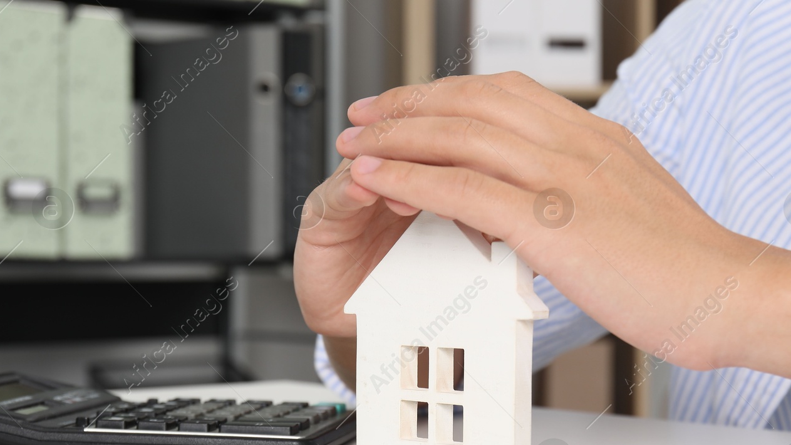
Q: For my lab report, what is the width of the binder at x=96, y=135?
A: 0.074 m
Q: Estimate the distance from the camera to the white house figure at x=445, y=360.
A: 0.673 m
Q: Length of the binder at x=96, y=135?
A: 0.299 m
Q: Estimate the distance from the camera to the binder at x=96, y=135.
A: 1.657 m
